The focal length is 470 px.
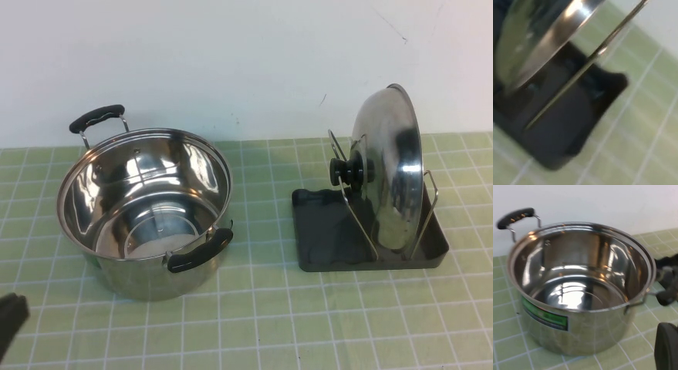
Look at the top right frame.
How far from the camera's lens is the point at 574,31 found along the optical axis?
0.479 meters

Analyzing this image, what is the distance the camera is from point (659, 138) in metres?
0.528

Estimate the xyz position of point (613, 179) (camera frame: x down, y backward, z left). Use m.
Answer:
(0.084, -0.465, -0.027)

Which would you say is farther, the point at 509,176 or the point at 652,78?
the point at 652,78

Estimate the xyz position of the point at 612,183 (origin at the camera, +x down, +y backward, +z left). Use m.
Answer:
(0.087, -0.462, -0.026)

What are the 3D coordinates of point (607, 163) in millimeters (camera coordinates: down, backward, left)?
(70, -472, -22)

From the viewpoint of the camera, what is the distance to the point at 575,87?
50.6 cm

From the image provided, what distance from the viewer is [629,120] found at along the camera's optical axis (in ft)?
1.703

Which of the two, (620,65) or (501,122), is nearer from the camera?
(501,122)

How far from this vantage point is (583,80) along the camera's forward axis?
0.511 metres

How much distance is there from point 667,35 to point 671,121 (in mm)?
121

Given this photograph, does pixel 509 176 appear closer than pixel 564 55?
Yes

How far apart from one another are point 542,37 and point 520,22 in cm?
2.1

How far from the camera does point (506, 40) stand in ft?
1.066

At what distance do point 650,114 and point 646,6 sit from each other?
5.78 inches

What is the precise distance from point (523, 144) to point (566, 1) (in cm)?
17.1

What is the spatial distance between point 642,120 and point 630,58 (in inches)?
3.47

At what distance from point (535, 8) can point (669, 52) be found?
0.350 metres

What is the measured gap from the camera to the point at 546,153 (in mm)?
415

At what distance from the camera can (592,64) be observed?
0.513 metres

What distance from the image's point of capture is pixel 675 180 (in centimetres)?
50.6
